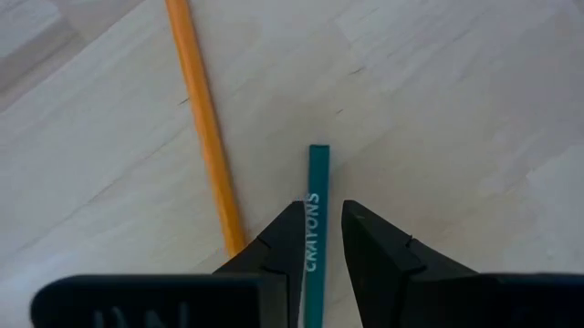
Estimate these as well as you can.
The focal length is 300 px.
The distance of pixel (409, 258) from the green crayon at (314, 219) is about 55 mm.
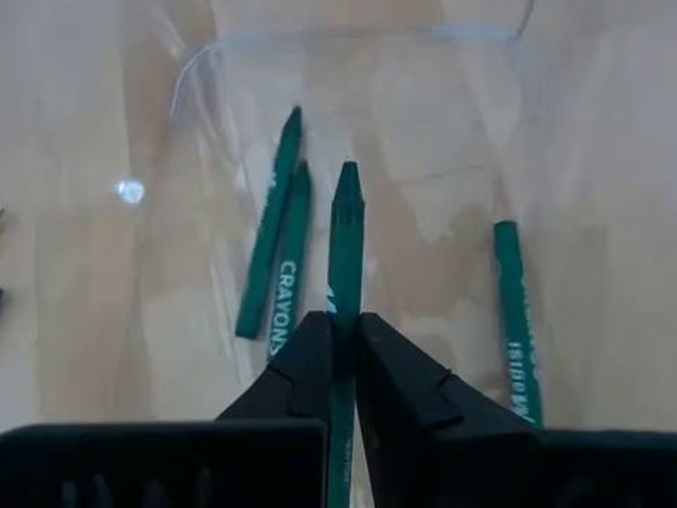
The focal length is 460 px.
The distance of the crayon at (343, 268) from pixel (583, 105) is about 122 mm.
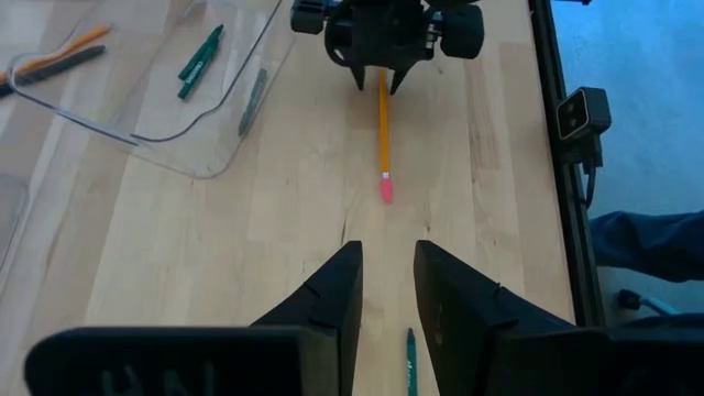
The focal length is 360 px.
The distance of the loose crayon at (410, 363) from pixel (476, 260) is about 121 mm.
